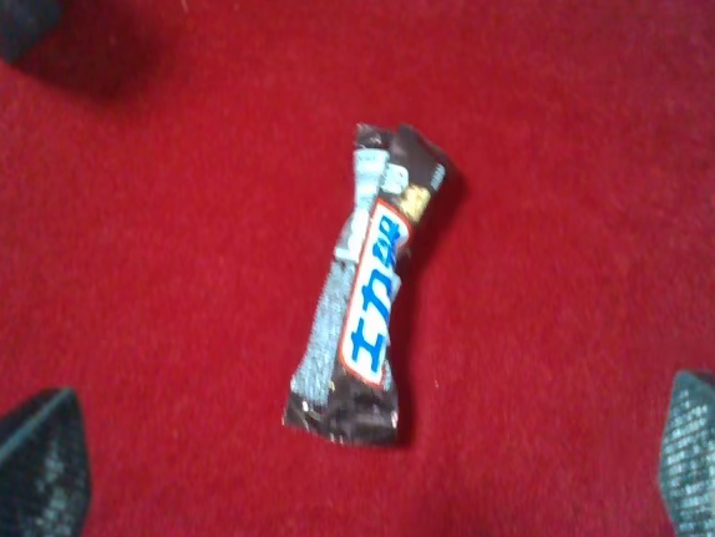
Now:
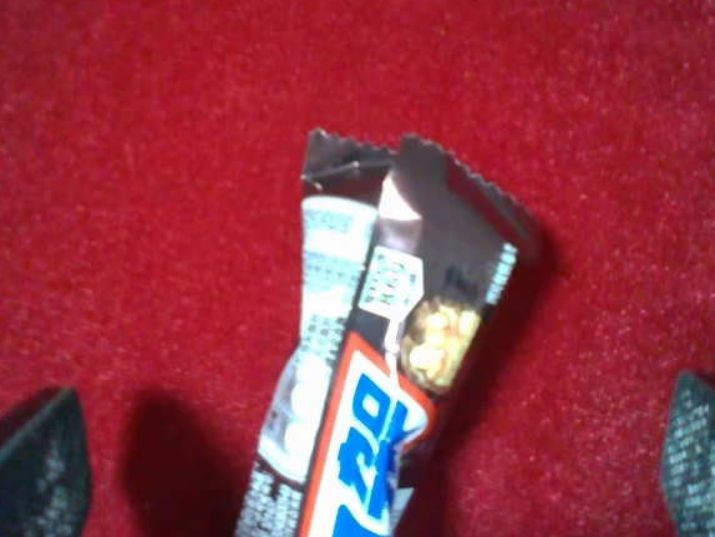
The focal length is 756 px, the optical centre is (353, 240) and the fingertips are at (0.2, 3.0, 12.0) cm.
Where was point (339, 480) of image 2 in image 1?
[372, 258]
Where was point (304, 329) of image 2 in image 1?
[358, 200]
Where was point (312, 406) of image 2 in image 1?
[361, 229]
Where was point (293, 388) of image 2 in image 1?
[352, 222]
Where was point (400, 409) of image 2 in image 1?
[398, 228]
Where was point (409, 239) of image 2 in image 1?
[401, 162]
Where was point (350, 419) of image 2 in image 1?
[378, 233]
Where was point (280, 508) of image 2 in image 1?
[346, 275]
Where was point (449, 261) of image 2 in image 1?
[417, 170]
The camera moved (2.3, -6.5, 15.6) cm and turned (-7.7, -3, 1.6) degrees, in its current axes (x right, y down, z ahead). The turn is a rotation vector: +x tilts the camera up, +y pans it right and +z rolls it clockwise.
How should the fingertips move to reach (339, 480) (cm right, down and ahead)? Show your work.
In image 1: (372, 258)
Lens distortion: small
Corrected for the turn = (372, 258) rotated by (7.7, 3, -1.6) degrees = (411, 155)
Disparity in y = 155 - 480 = -325 px
Pixels from centre = 155 - 240 = -85 px
Depth = (focal length * move down - pixels from centre * move ahead) / disparity = (756 * (-6.5) - (-85) * 15.6) / (-325) = (-4914 - (-1326)) / (-325) = -3588 / (-325) = 11.0 cm
Right of the camera = (x - centre x) * depth / focal length = (339 - 353) * 11.0 / 756 = -0.2 cm
Down from the camera = (y - centre y) * depth / focal length = (480 - 240) * 11.0 / 756 = 3.5 cm
From the fingertips = (right, down, depth) - fingertips = (-0.2, 3.5, 11.0) - (0.2, 3.0, 12.0) = (-0.4, 0.5, -1.0) cm
If I closed now, would that point be between the fingertips? yes
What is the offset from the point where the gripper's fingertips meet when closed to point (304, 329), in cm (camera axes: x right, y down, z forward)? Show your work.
In image 1: (358, 200)
Lens distortion: small
Corrected for the turn = (358, 200) rotated by (7.7, 3, -1.6) degrees = (396, 96)
Disparity in y = 96 - 329 = -233 px
Pixels from centre = 96 - 240 = -144 px
Depth = (focal length * move down - pixels from centre * move ahead) / disparity = (756 * (-6.5) - (-144) * 15.6) / (-233) = (-4914 - (-2246.4)) / (-233) = -2667.6 / (-233) = 11.4 cm
Right of the camera = (x - centre x) * depth / focal length = (304 - 353) * 11.4 / 756 = -0.7 cm
Down from the camera = (y - centre y) * depth / focal length = (329 - 240) * 11.4 / 756 = 1.3 cm
From the fingertips = (right, down, depth) - fingertips = (-0.7, 1.3, 11.4) - (0.2, 3.0, 12.0) = (-0.9, -1.7, -0.6) cm
If I closed now, would that point be between the fingertips? maybe
